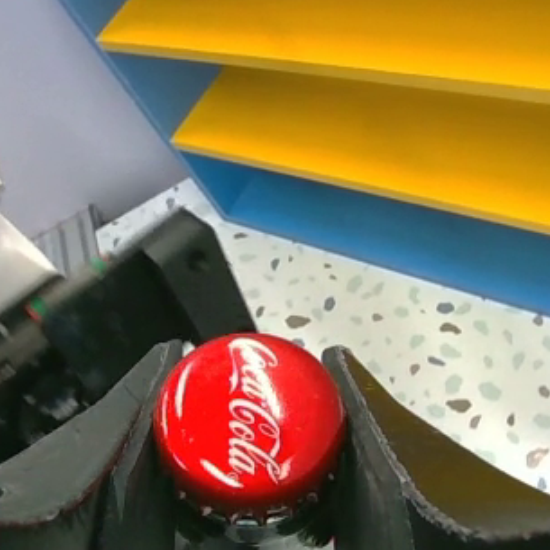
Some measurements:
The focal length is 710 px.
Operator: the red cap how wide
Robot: 0.026 m.
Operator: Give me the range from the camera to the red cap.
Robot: 0.097 m.
